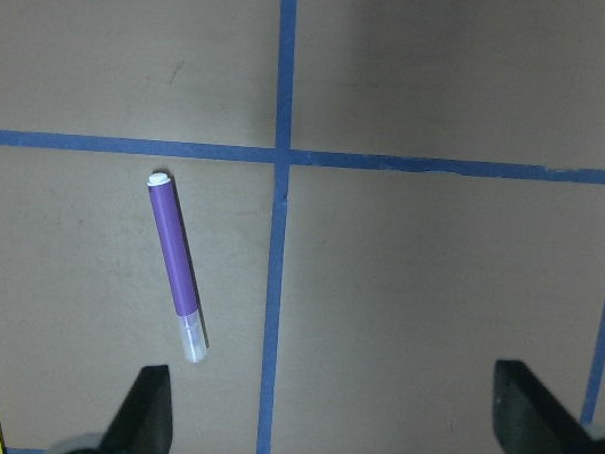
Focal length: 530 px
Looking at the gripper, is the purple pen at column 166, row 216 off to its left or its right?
The purple pen? left.
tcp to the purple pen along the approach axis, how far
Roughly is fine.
19cm from the fingertips.
